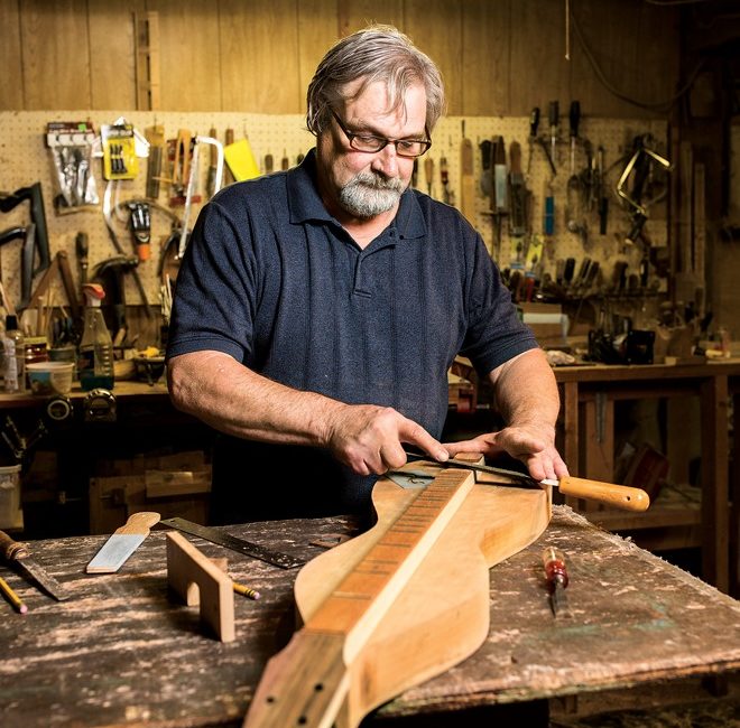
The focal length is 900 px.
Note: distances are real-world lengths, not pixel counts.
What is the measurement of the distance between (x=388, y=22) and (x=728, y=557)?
280cm

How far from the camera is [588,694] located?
308cm

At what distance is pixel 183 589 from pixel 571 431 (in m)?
2.45

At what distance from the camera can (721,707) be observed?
9.82 ft

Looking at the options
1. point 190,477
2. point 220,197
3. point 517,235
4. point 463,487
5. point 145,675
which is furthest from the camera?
point 517,235

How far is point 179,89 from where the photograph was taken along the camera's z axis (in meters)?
3.99

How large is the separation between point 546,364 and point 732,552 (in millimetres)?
2076

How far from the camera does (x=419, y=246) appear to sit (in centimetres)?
210

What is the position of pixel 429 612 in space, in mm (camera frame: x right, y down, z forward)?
(71, 295, 1069)

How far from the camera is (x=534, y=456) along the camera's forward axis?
5.47ft

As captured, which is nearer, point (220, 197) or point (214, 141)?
point (220, 197)

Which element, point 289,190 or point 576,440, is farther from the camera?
point 576,440

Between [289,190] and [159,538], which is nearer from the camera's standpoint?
[159,538]

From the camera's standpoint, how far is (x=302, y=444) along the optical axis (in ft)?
5.48

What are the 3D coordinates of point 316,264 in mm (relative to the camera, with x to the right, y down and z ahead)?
(-116, -216, 1961)

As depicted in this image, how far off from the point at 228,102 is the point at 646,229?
6.82 ft

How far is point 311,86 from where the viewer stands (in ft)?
6.65

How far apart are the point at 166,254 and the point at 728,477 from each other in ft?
8.67

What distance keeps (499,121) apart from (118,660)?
3.61 meters

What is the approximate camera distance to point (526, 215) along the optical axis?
4.26 m

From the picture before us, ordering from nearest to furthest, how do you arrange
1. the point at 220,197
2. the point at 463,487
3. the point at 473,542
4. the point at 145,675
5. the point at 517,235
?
the point at 145,675 → the point at 473,542 → the point at 463,487 → the point at 220,197 → the point at 517,235

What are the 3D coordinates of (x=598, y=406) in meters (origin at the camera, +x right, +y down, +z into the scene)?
(0.90, 0.17, 3.56)

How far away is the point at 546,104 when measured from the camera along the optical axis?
4355 millimetres
